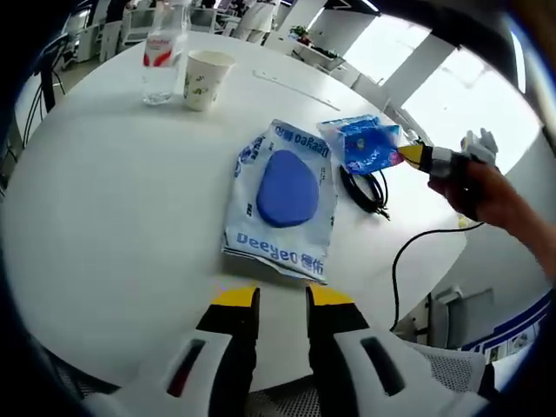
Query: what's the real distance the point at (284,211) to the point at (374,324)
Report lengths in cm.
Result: 18.5
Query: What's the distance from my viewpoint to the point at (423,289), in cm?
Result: 26.3
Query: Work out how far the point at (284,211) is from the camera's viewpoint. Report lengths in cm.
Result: 18.9
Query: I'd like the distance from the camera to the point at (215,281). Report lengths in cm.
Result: 13.2
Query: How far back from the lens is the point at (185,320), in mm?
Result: 104
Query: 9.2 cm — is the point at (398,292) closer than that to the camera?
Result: no
